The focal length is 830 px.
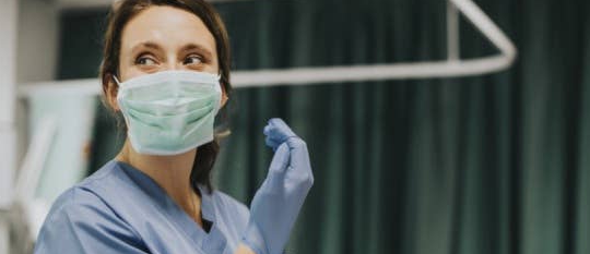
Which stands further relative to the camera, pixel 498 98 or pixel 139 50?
pixel 498 98

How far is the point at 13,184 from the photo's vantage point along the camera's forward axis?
3409 mm

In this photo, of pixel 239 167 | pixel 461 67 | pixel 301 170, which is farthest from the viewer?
pixel 239 167

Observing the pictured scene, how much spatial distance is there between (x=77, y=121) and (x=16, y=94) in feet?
0.94

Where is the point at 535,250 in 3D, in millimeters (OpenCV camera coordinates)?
(855, 438, 2936)

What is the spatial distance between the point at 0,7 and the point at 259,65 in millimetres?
1033

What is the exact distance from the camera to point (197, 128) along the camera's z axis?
1.20 metres

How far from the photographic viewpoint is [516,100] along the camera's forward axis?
3.10 m

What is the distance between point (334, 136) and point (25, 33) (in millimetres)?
1438

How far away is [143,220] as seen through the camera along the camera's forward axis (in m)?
1.09

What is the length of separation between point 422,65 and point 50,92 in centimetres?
150

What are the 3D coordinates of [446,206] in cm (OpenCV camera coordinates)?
(56, 29, 305)

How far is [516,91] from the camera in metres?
3.10

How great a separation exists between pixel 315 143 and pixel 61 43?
133 cm

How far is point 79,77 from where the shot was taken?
146 inches

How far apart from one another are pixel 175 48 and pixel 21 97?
258 cm

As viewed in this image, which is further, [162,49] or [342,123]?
[342,123]

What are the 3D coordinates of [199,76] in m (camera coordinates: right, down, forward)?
(-0.13, -0.07, 1.16)

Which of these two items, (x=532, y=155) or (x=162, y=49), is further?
(x=532, y=155)

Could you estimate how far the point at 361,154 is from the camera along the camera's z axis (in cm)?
317

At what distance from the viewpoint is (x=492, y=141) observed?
10.1 ft

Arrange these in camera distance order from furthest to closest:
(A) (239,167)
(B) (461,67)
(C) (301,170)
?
1. (A) (239,167)
2. (B) (461,67)
3. (C) (301,170)

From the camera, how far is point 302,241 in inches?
125
